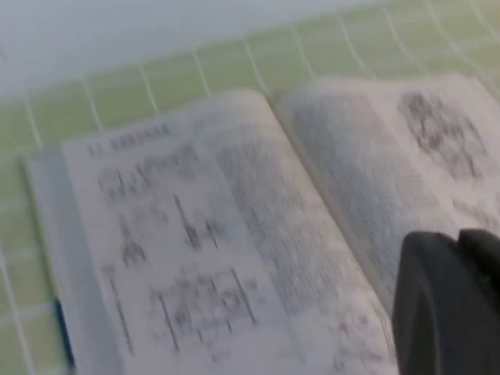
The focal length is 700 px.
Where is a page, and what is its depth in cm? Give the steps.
Location: (208, 262)
Endpoints: (62, 297), (336, 226)
Span in pixels = sqrt((336 - 62)^2 + (297 - 226)^2) = 283 px
Real span ≈ 19.9 cm
Depth = focal length * real span / span in pixels = 700 * 19.9 / 283 = 49.2 cm
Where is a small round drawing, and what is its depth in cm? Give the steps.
Location: (443, 132)
Endpoints: (403, 95), (484, 170)
Span in pixels = sqrt((484 - 403)^2 + (170 - 95)^2) = 110 px
Real span ≈ 9.7 cm
Depth = focal length * real span / span in pixels = 700 * 9.7 / 110 = 61.7 cm
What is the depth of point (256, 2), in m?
0.623
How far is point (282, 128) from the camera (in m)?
0.584
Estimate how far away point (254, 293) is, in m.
0.457
